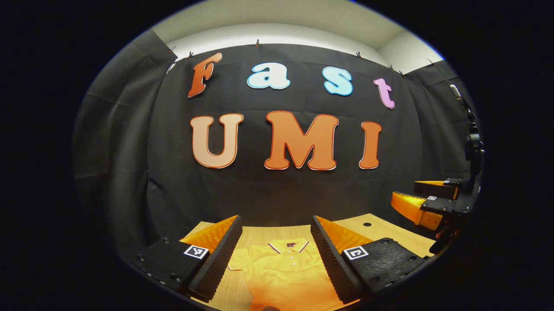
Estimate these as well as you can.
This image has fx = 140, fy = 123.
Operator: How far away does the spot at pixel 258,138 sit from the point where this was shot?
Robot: approximately 72.0 centimeters
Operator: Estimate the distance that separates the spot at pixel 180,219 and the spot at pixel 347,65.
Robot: approximately 182.5 centimeters
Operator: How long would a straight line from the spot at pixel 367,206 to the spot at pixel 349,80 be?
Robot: approximately 107.9 centimeters
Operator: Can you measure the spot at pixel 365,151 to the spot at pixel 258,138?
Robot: approximately 67.9 centimeters
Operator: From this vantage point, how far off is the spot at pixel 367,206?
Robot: approximately 76.9 centimeters
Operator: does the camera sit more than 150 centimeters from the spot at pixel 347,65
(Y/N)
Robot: N
